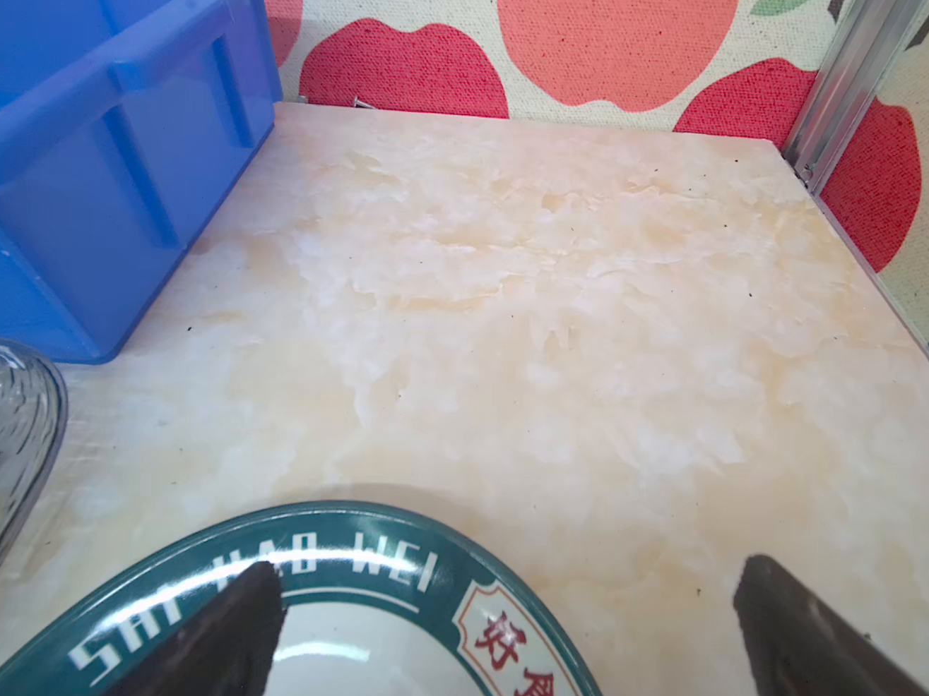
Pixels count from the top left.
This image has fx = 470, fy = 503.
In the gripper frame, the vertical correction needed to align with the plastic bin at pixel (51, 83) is 8 cm up.
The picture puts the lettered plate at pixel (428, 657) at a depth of 14 cm.
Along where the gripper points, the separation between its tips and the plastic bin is 12 cm.
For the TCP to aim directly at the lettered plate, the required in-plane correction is 2 cm left and 7 cm down.
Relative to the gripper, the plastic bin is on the left.
